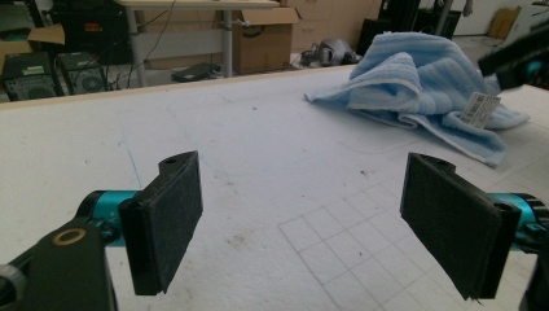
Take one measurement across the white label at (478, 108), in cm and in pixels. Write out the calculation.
Actual span ≈ 2.6 cm
Opposite edges: (469, 102), (490, 115)
Apparent span = √((490 - 469)² + (115 - 102)²) = 25 px
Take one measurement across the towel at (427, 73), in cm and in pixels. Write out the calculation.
Actual span ≈ 11.0 cm
Opposite edges: (408, 129), (440, 37)
Apparent span = √((440 - 408)² + (129 - 37)²) = 97 px
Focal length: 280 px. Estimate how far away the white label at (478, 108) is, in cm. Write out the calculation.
Depth = focal length × actual span / apparent span = 280 × 2.6 / 25 = 29.1 cm
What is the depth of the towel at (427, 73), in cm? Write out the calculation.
Depth = focal length × actual span / apparent span = 280 × 11.0 / 97 = 31.8 cm
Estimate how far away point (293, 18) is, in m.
2.286
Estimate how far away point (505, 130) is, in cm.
34.3
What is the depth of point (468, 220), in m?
0.070
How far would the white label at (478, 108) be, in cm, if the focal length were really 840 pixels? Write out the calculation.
Depth = focal length × actual span / apparent span = 840 × 2.6 / 25 = 87.4 cm
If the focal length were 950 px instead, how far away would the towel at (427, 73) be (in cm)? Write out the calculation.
Depth = focal length × actual span / apparent span = 950 × 11.0 / 97 = 107.7 cm
